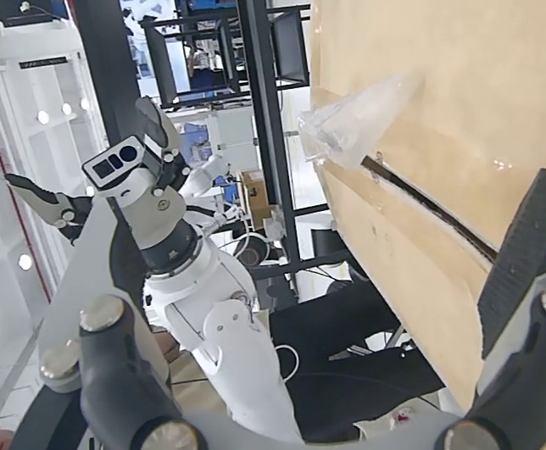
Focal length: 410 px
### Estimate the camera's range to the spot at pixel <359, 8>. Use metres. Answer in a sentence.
In camera coordinates, the spot at pixel <359, 8> has a depth of 0.239 metres.

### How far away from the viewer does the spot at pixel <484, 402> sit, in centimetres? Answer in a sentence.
The z-distance from the camera to the spot at pixel <484, 402> is 6.8 centimetres.

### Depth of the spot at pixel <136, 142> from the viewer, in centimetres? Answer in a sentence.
From the viewpoint of this photo, the spot at pixel <136, 142> is 45.5 centimetres away.

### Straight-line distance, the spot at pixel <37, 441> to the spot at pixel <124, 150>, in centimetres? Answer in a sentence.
From the spot at pixel <37, 441> to the spot at pixel <124, 150> it is 40.8 centimetres.

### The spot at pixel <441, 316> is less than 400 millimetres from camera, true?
Yep.

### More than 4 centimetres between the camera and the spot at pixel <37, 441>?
Yep.

